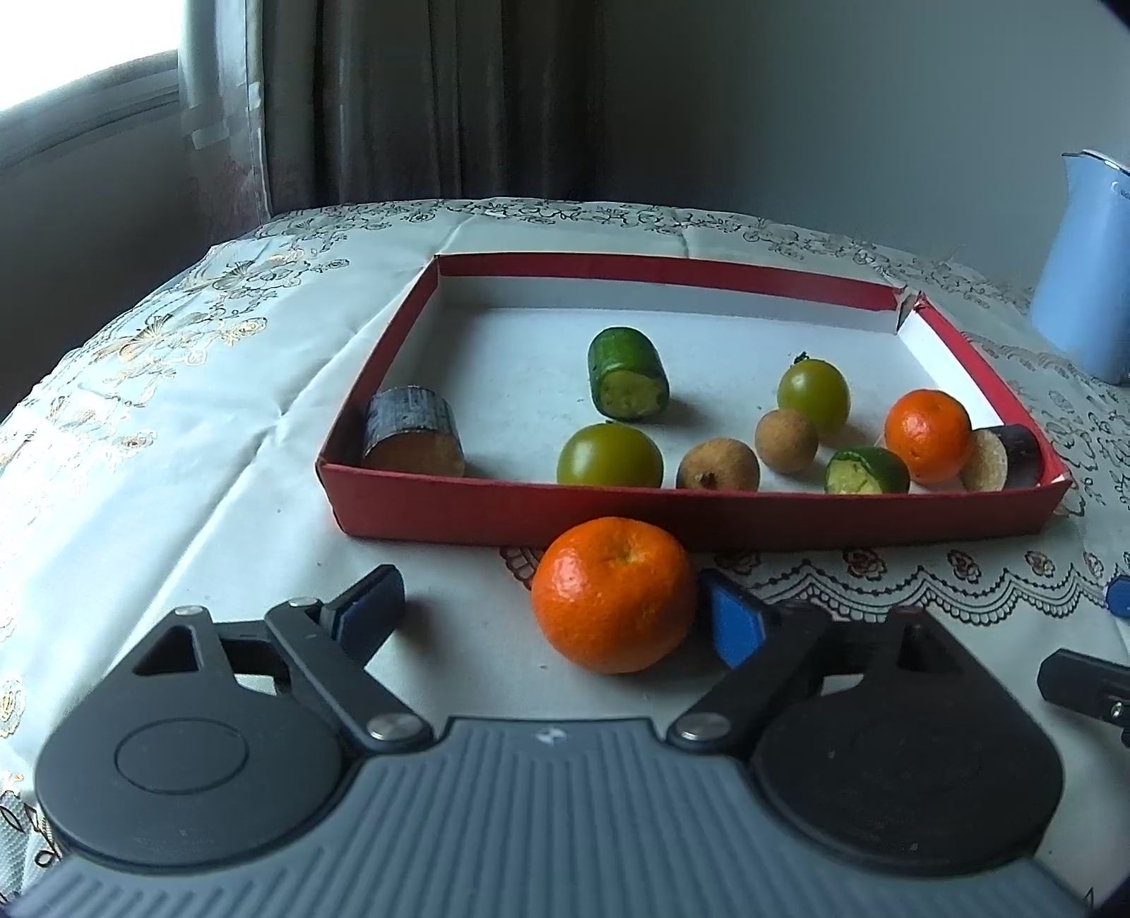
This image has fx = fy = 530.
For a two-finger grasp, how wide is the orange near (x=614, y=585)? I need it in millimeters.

43 millimeters

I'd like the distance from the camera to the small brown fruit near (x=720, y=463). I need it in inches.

6.7 inches

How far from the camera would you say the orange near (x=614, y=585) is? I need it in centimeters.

12.5 centimeters

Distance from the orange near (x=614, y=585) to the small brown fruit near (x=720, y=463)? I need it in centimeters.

6.7 centimeters

